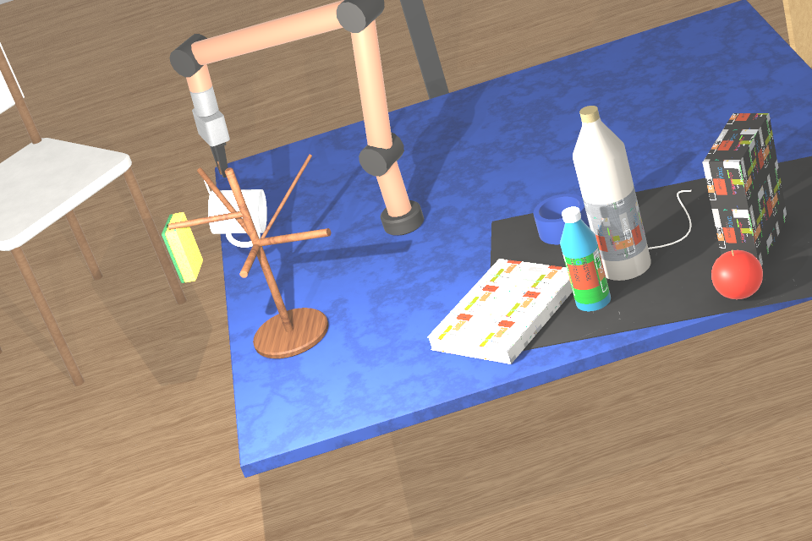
| true distance the box at (x=745, y=186) to the bottle at (x=584, y=263) | 0.29 metres. |
| far object the surface at (x=219, y=254) vs the surface at (x=370, y=75) | The surface at (x=219, y=254). |
| the bottle at (x=584, y=263) z distance from camera | 2.62 metres. |
| far object the sponge at (x=183, y=249) vs the surface at (x=19, y=275) | The surface at (x=19, y=275). |
| camera proximity the surface at (x=266, y=41) vs the box at (x=745, y=186) | The box at (x=745, y=186). |
| range to the surface at (x=508, y=319) | 2.67 metres. |
| the surface at (x=75, y=508) z-depth | 3.69 metres. |
| depth to the surface at (x=600, y=177) | 2.62 metres. |
